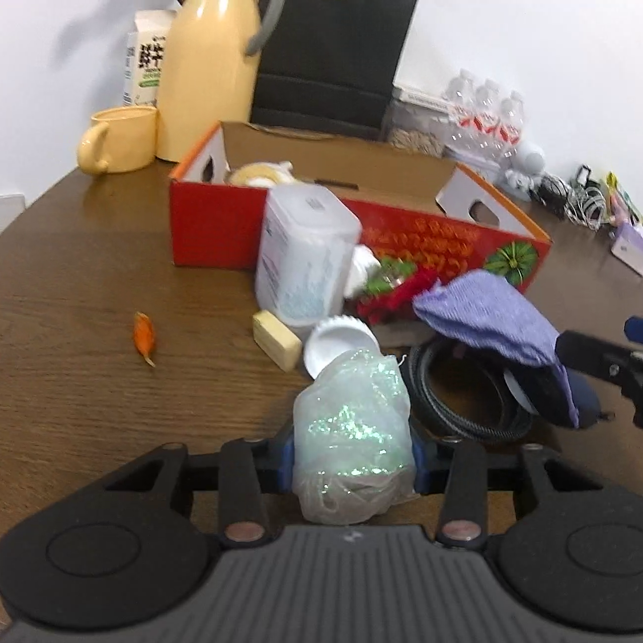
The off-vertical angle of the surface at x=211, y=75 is 2 degrees.
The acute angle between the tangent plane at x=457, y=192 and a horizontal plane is 79 degrees.
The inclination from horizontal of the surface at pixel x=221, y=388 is 0 degrees.
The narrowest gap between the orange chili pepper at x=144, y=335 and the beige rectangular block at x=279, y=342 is 6.0 cm.
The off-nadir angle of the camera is 50 degrees.
